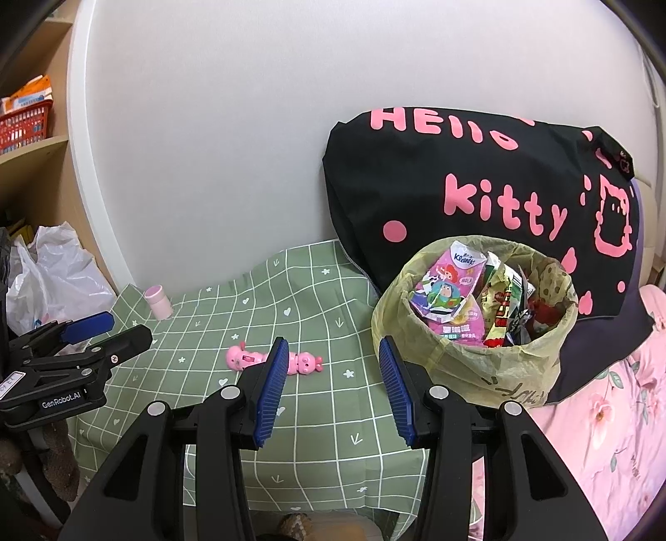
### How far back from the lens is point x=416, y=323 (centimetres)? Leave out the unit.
24.4

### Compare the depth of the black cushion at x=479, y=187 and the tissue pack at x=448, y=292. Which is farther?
black cushion

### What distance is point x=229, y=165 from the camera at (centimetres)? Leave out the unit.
42.2

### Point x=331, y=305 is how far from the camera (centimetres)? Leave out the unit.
41.2

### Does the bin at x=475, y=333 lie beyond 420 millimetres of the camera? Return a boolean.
False

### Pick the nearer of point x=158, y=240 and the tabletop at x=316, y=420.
tabletop at x=316, y=420

